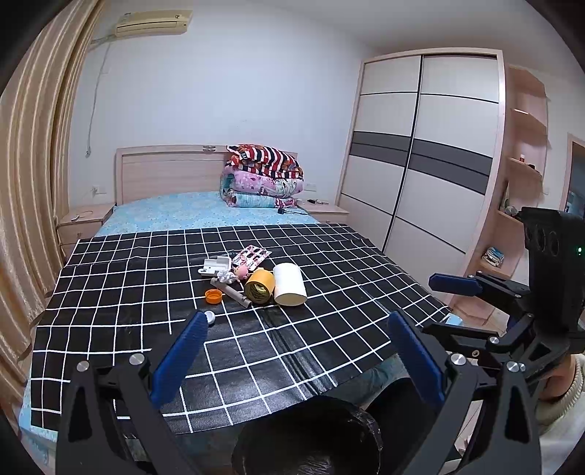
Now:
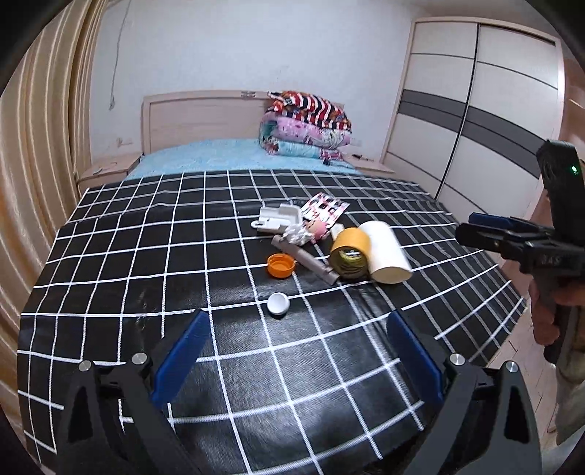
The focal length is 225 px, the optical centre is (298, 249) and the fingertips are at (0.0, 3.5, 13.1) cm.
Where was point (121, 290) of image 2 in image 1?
[114, 311]
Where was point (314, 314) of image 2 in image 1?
[232, 324]
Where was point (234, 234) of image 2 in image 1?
[186, 278]
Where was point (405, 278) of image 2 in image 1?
[302, 302]
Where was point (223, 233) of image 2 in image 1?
[179, 277]
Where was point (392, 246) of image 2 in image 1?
[297, 280]
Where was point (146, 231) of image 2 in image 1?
[128, 276]
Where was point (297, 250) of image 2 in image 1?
[225, 286]
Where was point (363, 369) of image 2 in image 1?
[262, 357]
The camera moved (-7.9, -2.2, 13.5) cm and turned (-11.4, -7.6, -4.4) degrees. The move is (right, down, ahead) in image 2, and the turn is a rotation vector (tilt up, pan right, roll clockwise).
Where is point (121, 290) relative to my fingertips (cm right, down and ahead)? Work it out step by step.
Same point in image 1: (114, 311)
Lens distortion: too large to triangulate
Estimated depth: about 18.4 cm
Right of the camera: about -19.2 cm
Down from the camera: about 4.4 cm
Offset = (right, down, depth) - fingertips = (-19.2, 4.4, 18.4) - (0.0, 3.5, 13.1) = (-19.2, 0.9, 5.3) cm
Would the fingertips close on that exact spot? no
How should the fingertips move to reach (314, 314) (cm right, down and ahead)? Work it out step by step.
Same point in image 1: (232, 324)
Lens distortion: too large to triangulate
Estimated depth: about 21.6 cm
Right of the camera: about 1.6 cm
Down from the camera: about 6.4 cm
Offset = (right, down, depth) - fingertips = (1.6, 6.4, 21.6) - (0.0, 3.5, 13.1) = (1.6, 2.9, 8.5) cm
Would the fingertips close on that exact spot? no
